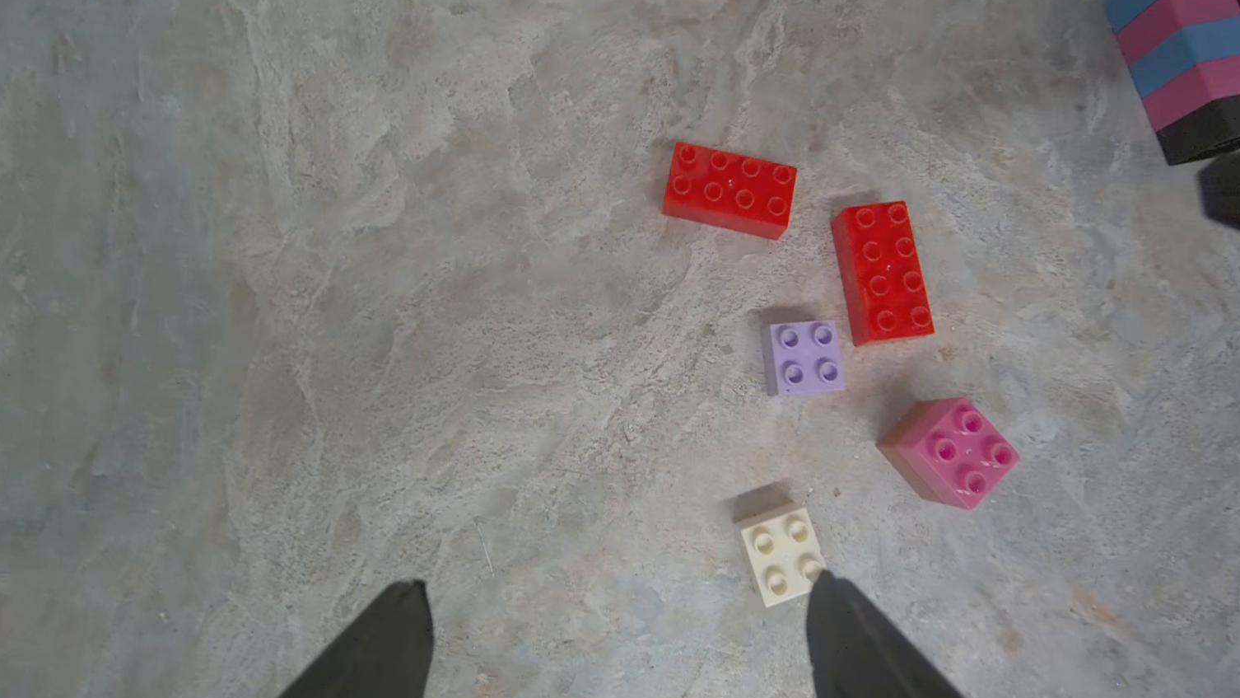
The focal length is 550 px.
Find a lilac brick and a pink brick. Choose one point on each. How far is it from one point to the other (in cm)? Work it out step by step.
Lilac brick: at (799, 345), depth: about 25.5 cm
Pink brick: at (948, 448), depth: about 23.3 cm
Difference across the image: about 6.7 cm
Depth difference = 25.5 - 23.3 = 2.2 cm
Total distance = sqrt(difference across the image^2 + depth difference^2) = sqrt(6.7^2 + 2.2^2) = 7.1 cm
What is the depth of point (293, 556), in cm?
25.7
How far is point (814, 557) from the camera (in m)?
0.235
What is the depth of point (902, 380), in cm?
26.7
